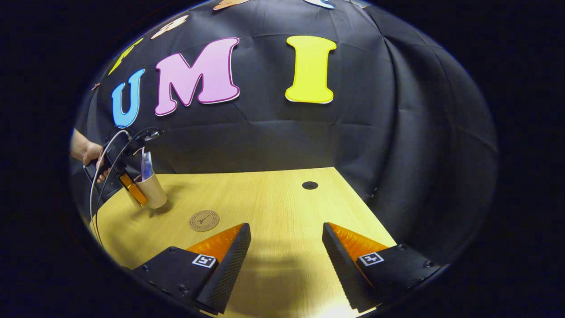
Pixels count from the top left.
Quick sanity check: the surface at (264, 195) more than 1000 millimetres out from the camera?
No
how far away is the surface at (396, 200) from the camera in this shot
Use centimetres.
46.6 centimetres
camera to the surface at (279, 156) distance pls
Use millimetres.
589 millimetres
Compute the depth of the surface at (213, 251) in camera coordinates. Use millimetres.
79 millimetres
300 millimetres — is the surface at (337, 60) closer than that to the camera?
No
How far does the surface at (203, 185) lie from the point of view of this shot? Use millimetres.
501 millimetres
